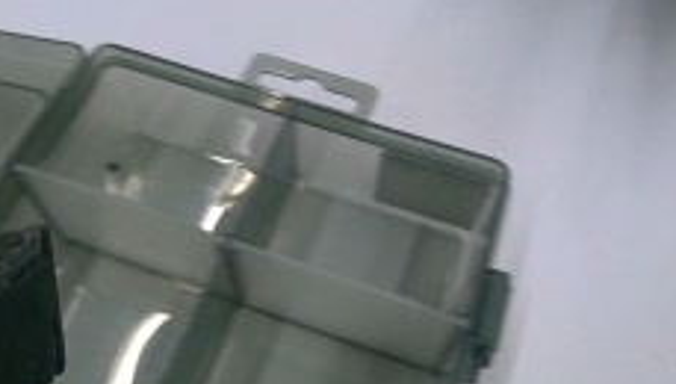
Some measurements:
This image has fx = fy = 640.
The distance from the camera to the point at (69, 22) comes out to 25.8 centimetres.
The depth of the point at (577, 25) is 27.0 centimetres.
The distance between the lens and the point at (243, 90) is 19.4 centimetres.
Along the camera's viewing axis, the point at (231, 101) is 19.4 centimetres out.
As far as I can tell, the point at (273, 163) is 18.6 centimetres from the camera.
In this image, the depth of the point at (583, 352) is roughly 19.8 centimetres.
